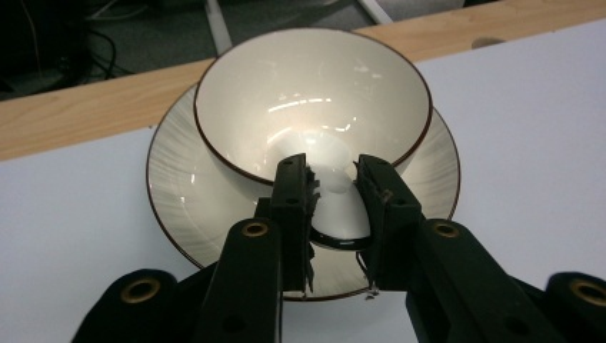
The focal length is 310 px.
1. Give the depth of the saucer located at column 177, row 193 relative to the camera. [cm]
17.6
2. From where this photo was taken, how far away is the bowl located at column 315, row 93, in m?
0.199
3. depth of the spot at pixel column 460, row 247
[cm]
6.5
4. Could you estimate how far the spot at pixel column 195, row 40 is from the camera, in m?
1.408
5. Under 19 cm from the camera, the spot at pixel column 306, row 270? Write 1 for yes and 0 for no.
1
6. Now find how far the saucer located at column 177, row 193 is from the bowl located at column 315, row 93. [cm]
10.3
